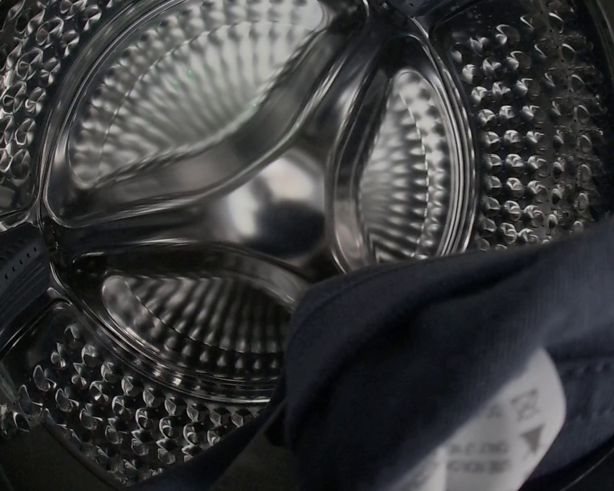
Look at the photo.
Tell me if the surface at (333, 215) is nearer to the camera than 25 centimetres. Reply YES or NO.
YES
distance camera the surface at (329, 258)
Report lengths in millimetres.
185 millimetres
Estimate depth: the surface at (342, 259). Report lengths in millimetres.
188 millimetres
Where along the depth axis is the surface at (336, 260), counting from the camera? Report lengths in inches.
7.3 inches
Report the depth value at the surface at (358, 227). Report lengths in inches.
7.6 inches
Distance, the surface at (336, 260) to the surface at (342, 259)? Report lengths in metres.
0.007 metres
